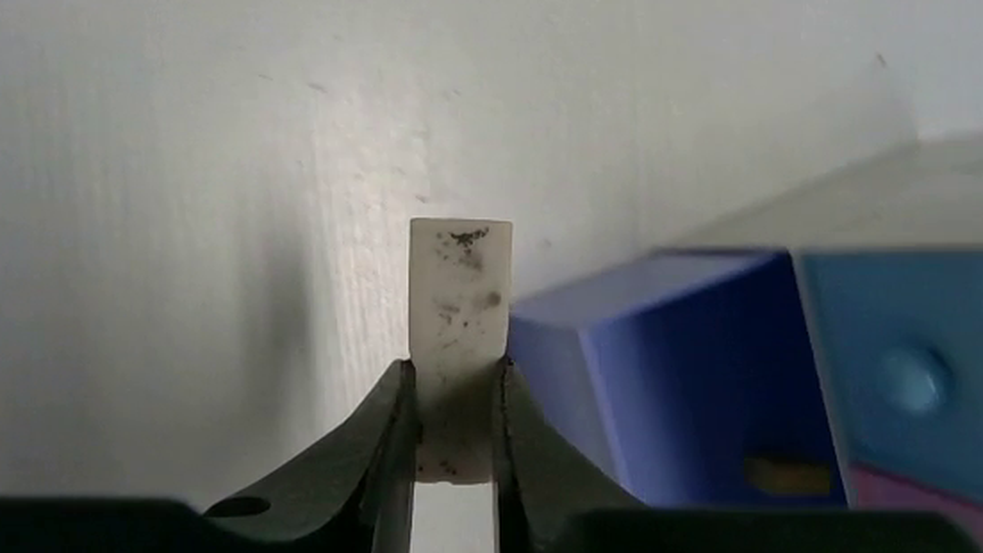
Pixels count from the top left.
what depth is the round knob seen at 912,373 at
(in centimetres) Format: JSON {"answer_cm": 19.9}
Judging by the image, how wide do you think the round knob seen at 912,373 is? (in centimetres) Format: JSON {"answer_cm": 2.0}
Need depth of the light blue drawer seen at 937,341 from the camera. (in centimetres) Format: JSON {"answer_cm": 19.2}
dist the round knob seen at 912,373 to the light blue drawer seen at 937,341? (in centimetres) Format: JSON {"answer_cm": 1.2}
